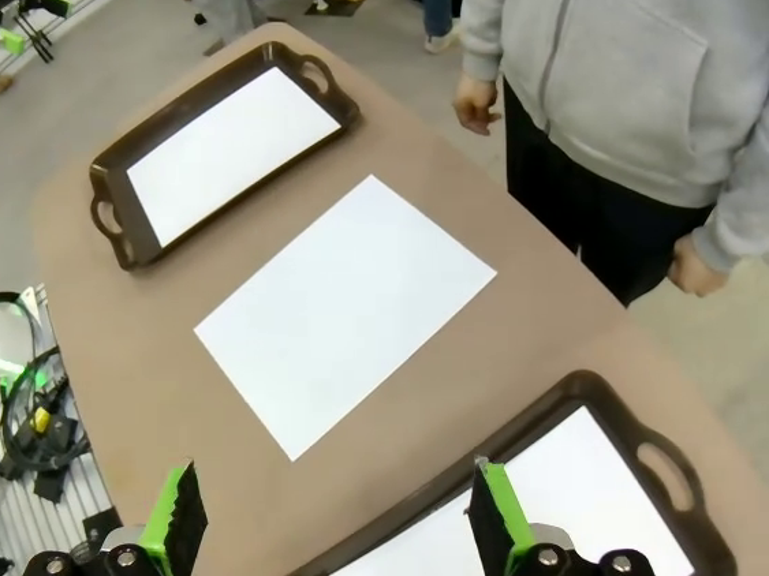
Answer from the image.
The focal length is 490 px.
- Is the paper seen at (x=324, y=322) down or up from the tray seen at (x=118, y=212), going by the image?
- Down
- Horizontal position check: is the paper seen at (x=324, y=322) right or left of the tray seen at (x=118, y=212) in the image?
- Right
